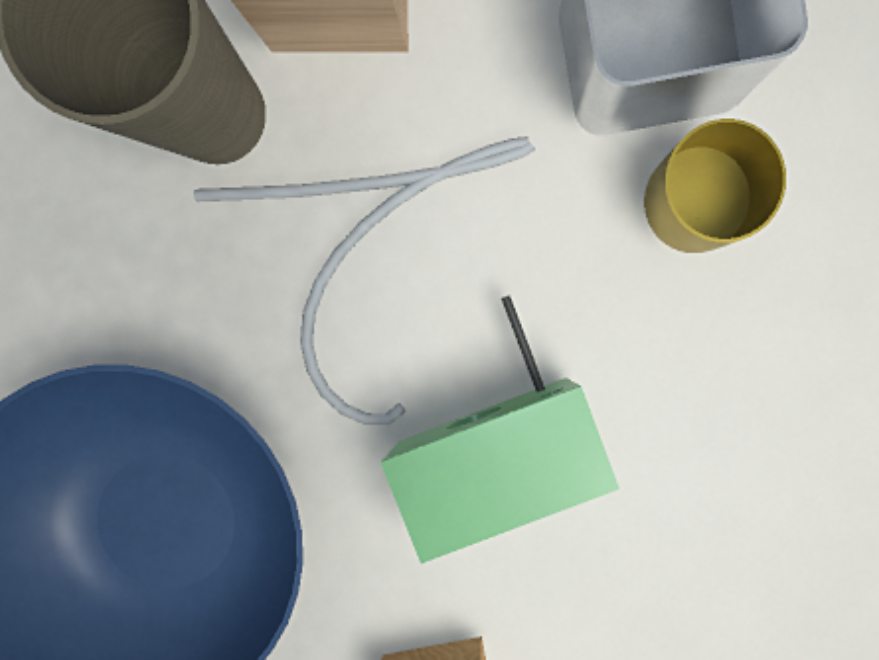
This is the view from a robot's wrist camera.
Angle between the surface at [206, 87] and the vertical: 6 deg
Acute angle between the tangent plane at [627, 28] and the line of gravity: 90 deg
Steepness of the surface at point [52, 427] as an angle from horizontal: 50 deg
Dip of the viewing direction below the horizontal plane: 85 deg
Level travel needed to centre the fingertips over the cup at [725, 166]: 18 cm
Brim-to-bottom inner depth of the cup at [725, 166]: 4 cm
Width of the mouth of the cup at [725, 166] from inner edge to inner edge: 5 cm
